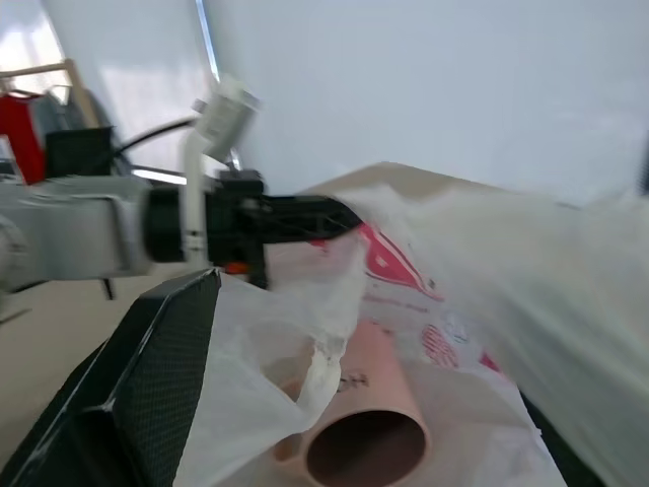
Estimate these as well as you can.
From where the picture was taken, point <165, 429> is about 6.9 cm away.
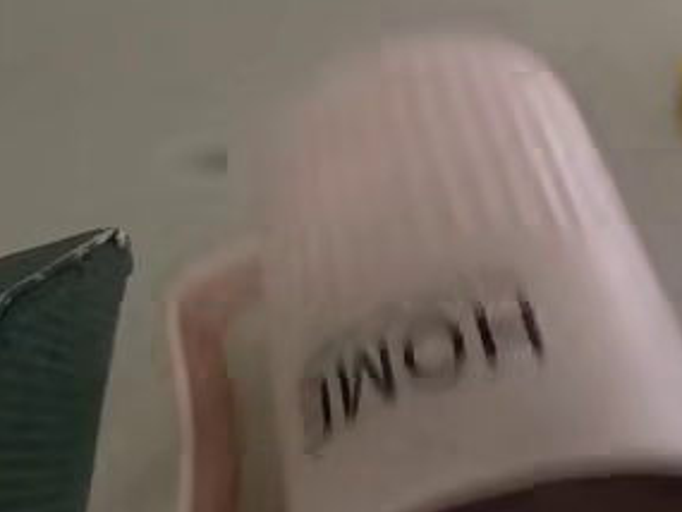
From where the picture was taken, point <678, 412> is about 15.0 cm away.
